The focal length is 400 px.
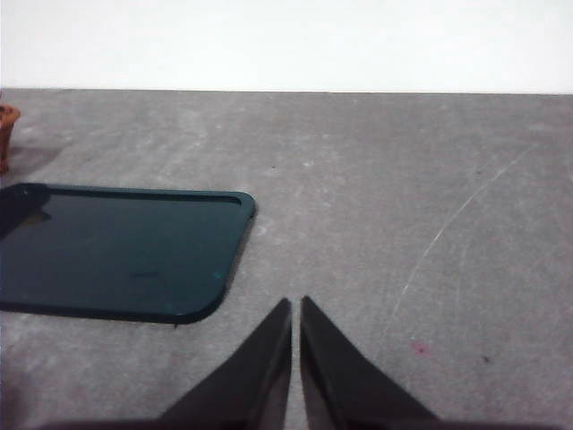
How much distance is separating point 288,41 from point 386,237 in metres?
0.439

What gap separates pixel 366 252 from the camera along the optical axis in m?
0.330

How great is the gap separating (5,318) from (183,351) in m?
0.133

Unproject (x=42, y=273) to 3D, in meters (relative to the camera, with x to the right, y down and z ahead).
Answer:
(-0.193, 0.046, 0.312)

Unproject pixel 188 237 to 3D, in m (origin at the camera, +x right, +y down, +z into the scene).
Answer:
(-0.090, 0.021, 0.347)

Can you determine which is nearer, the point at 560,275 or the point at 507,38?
the point at 560,275

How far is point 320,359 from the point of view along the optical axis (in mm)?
85

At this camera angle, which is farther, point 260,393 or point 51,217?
point 51,217

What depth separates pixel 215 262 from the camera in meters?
0.317

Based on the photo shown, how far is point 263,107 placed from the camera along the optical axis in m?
0.639

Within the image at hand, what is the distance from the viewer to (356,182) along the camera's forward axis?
429 millimetres

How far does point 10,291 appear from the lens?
295 millimetres

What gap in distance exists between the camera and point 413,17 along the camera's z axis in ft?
2.023

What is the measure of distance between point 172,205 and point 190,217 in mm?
31

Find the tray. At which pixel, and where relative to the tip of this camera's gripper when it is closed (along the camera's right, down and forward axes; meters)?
[117,252], offset (-0.145, 0.002, 0.209)

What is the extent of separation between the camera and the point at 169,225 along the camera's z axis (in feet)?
1.194

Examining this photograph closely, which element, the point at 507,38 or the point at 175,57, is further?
the point at 175,57

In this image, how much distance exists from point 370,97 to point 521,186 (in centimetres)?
32.1
